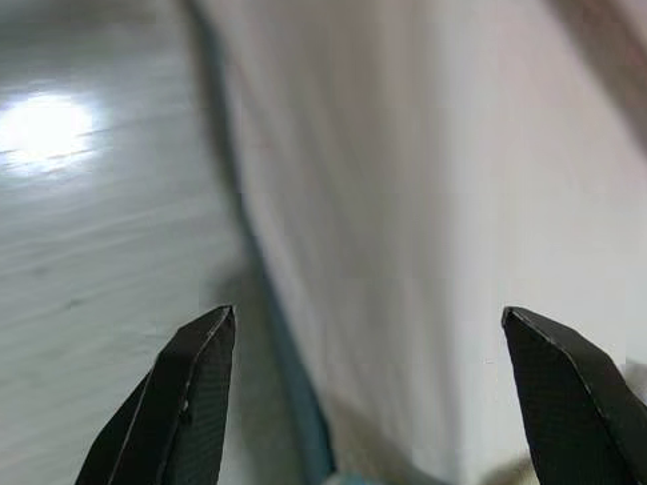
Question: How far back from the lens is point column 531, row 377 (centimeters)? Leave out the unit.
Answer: 9.9

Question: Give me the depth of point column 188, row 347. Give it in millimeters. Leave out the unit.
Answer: 90

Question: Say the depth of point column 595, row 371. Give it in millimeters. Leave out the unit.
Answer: 82

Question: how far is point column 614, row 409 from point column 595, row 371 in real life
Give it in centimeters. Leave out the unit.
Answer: 0.8

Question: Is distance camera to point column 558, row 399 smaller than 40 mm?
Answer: No

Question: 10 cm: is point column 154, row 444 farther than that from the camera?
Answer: No

